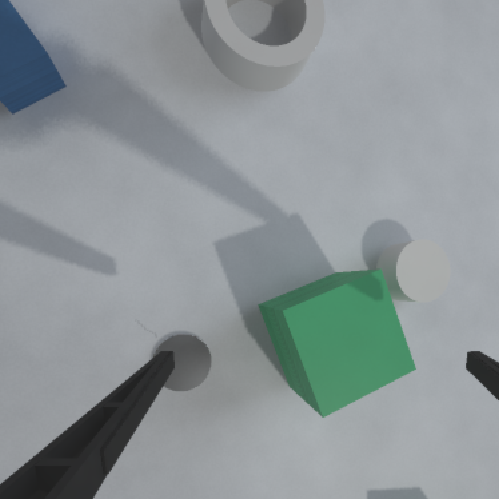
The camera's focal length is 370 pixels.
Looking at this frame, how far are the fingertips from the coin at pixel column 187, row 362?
approx 6.5 cm
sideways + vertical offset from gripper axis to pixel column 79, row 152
Move 8.9 cm to the left and 6.2 cm up to align with pixel column 79, row 152.
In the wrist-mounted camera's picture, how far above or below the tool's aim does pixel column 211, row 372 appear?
Pixel column 211, row 372 is 2.6 cm down.
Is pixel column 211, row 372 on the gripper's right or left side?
Left, I think.
